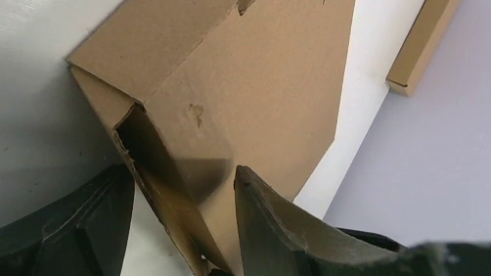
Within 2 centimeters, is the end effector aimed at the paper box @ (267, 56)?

no

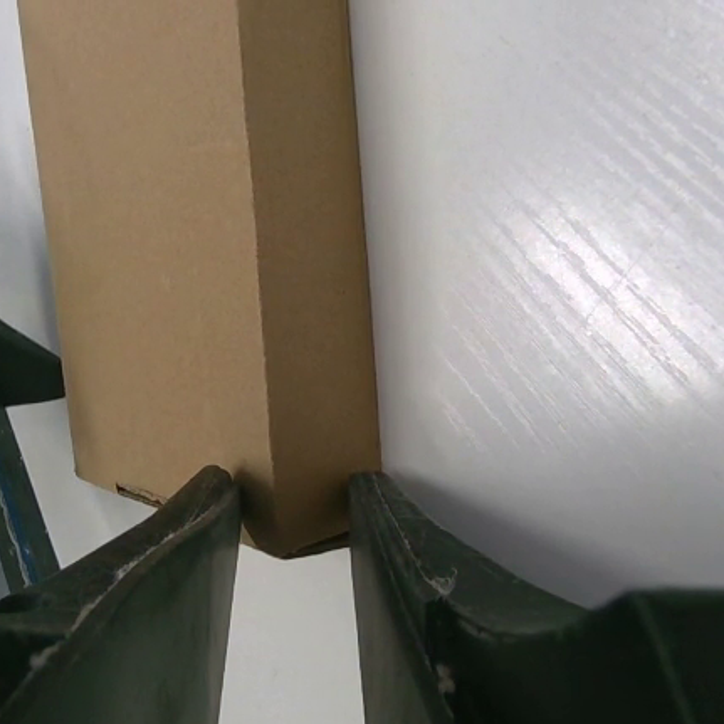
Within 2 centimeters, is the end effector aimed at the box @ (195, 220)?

no

